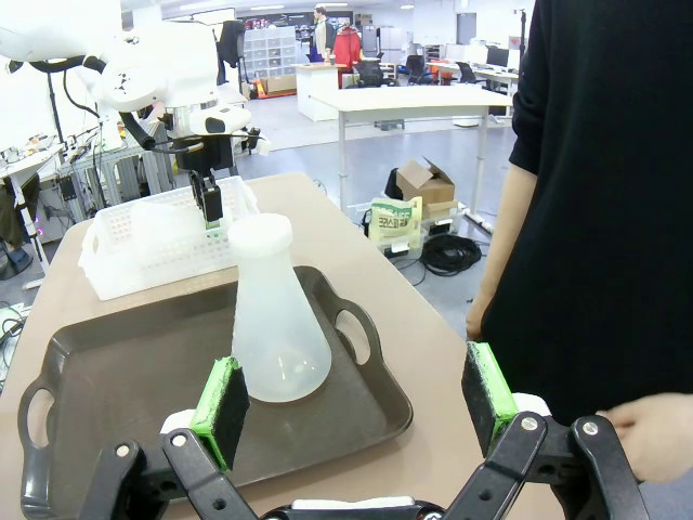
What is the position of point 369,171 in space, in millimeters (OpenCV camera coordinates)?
(199, -888, 3489)

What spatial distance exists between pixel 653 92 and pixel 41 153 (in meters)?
2.722

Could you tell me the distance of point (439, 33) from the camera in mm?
5461

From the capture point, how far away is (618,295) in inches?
11.20

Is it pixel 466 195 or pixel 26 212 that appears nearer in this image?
pixel 26 212

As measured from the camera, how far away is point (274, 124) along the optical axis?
17.057 ft

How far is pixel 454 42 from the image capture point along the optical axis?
550.1cm

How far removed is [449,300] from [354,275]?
141.2 centimetres

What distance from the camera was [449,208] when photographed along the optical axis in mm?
2214

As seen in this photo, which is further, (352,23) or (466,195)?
(352,23)

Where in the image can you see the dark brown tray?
(131, 369)

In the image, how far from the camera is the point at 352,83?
540.9 cm

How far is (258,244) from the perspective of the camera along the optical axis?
0.287 m

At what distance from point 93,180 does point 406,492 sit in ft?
8.278

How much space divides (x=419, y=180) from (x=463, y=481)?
6.579ft

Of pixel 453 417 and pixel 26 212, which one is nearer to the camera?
pixel 453 417

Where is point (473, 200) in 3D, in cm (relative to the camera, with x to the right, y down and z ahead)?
(86.1, -47.0, 256.9)

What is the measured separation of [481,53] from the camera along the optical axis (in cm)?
502.4
